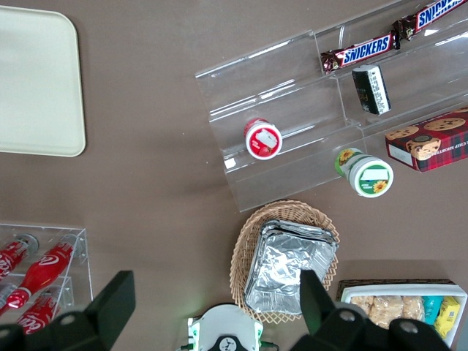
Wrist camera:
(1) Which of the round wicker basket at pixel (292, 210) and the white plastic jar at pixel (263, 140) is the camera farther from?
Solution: The round wicker basket.
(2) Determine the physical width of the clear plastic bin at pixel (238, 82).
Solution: Roughly 0.074m.
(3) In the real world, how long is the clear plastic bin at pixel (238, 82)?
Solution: Roughly 0.223m.
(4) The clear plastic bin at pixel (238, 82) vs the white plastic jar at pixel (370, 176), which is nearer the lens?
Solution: The white plastic jar.
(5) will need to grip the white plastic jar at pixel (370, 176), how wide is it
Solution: Roughly 0.049m.
